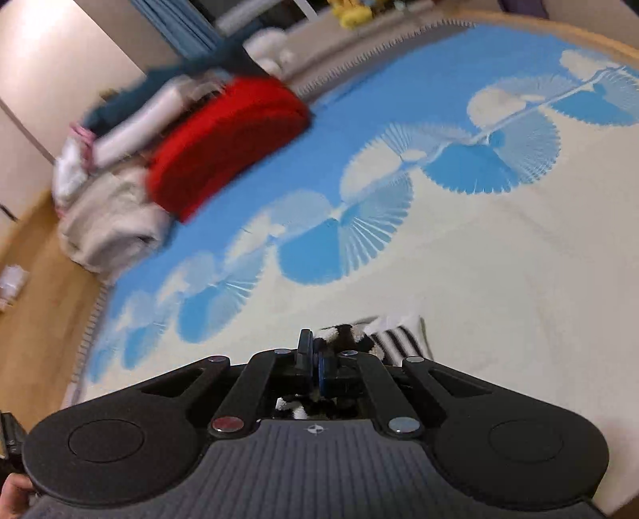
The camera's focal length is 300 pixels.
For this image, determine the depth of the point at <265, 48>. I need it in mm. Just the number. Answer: 1062
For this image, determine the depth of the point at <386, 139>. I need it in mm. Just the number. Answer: 578
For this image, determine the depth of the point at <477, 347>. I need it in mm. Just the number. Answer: 262
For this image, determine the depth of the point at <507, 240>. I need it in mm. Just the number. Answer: 303
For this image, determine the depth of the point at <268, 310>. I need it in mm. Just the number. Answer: 485
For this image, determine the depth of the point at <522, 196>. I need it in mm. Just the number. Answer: 318
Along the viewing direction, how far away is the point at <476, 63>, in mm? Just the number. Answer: 564
